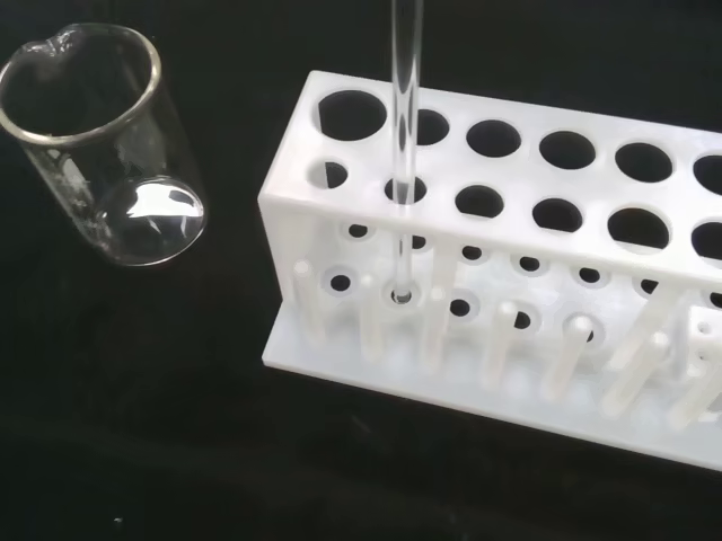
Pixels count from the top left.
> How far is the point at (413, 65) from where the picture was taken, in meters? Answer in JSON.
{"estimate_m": 0.202}
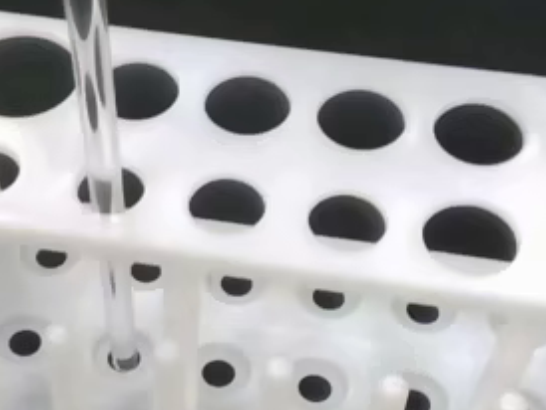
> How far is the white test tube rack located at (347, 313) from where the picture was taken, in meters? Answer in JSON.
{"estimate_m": 0.370}
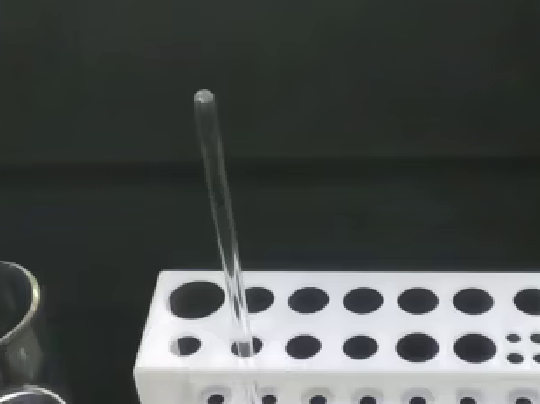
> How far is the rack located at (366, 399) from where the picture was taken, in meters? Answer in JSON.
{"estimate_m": 0.527}
